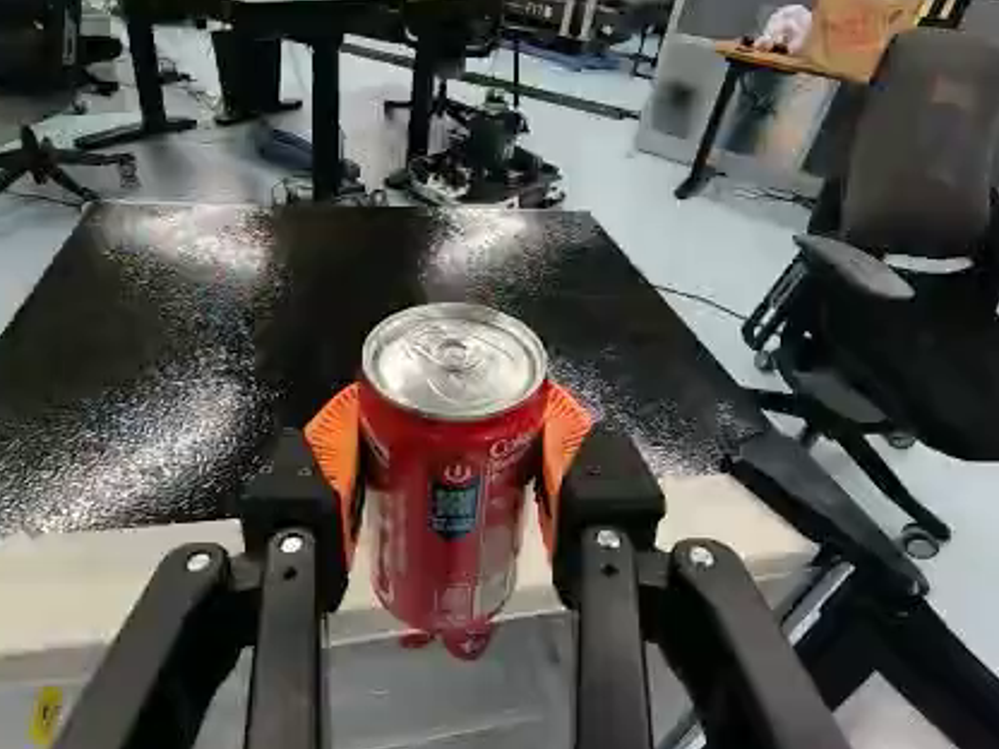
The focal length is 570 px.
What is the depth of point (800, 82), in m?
2.883
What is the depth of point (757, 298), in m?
2.153
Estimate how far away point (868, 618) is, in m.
0.270
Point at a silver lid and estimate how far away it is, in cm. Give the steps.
Position in the image: (445, 361)
Opposite edges: (363, 361), (546, 361)
Size in pixels = 546 - 363 = 183 px
Real size ~ 5.3 cm
Depth = focal length * real size / size in pixels = 570 * 5.3 / 183 = 16.5 cm
